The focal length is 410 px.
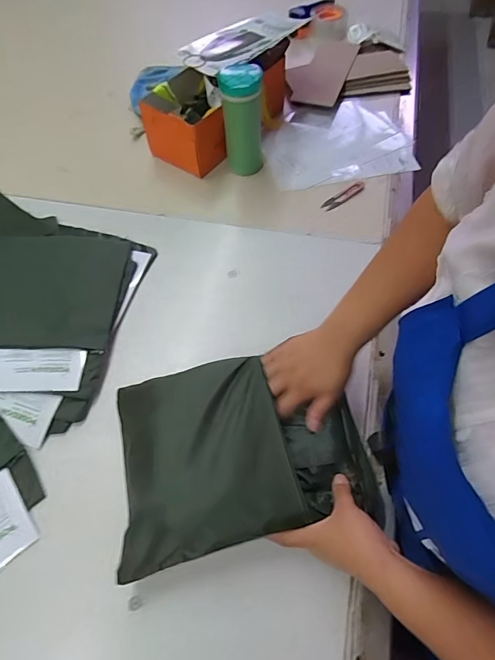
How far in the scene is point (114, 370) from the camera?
2.010 feet

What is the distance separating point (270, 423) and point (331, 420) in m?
0.078

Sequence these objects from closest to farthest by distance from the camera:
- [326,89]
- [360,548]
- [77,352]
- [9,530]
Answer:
[360,548] < [9,530] < [77,352] < [326,89]

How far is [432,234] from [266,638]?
1.578ft

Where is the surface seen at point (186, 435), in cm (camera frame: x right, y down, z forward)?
(-7.5, 13.0, 50.6)

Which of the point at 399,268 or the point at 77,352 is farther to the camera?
the point at 77,352

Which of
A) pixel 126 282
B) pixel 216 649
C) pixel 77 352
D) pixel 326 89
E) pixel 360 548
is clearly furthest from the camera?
pixel 326 89

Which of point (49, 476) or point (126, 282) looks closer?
point (49, 476)

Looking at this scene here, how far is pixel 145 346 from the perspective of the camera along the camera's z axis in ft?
2.097

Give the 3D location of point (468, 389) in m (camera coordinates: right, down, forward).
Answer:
(0.140, 0.037, 0.258)

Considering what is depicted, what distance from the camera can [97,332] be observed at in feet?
2.094

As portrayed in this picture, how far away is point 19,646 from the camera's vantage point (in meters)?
0.455

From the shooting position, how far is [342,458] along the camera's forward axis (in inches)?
18.97

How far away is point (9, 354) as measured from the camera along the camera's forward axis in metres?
0.618

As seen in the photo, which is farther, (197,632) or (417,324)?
(197,632)

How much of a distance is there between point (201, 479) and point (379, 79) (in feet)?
3.634

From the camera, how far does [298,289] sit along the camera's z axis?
71.9 centimetres

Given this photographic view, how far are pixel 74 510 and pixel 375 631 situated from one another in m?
0.384

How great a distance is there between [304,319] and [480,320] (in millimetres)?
442

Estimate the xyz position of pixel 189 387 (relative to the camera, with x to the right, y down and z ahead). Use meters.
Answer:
(-0.079, 0.077, 0.553)

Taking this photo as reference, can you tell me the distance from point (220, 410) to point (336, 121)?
80.1cm

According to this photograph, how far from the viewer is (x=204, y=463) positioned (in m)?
0.466

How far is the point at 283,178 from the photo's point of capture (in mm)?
859
